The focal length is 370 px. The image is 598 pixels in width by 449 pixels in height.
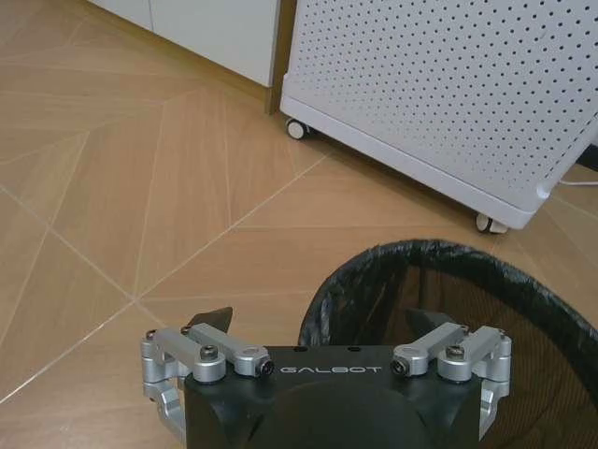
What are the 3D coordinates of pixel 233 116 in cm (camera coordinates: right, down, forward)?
(-17.0, -28.6, 92.3)

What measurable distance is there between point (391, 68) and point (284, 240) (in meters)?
0.360

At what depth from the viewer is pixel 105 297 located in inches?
21.30

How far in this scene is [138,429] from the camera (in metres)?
0.431

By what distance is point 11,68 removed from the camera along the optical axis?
92.7 centimetres

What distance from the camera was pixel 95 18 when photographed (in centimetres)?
119.7

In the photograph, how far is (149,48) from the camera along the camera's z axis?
1.103 meters

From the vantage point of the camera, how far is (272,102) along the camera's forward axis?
0.918m

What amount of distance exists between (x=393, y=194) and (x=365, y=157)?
13.4 cm

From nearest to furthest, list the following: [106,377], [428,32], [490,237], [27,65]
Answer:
1. [106,377]
2. [428,32]
3. [490,237]
4. [27,65]

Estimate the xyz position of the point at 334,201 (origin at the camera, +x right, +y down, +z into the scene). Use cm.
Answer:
(7.0, -5.9, 75.7)

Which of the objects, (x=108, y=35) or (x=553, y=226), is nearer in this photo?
(x=553, y=226)

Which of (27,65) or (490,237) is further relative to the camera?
(27,65)

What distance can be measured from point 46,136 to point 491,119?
34.28 inches

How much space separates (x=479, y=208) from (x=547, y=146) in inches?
6.28

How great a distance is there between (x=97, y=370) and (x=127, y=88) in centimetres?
74.8

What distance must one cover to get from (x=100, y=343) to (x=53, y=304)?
0.100 m

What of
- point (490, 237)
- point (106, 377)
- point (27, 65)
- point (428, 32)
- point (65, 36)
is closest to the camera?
point (106, 377)

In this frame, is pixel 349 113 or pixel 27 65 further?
pixel 27 65

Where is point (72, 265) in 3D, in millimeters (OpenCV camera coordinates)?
(-358, 54, 572)

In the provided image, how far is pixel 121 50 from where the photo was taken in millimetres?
1072

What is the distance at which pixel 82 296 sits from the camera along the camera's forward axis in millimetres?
538

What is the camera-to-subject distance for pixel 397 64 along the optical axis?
0.640 m
